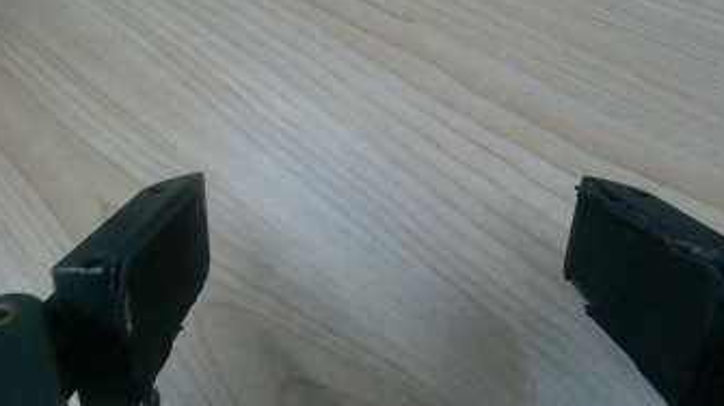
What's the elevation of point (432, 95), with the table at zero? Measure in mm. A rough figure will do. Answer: 0 millimetres.
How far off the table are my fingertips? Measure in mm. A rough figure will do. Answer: 22 millimetres.
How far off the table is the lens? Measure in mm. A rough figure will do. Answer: 118 millimetres.
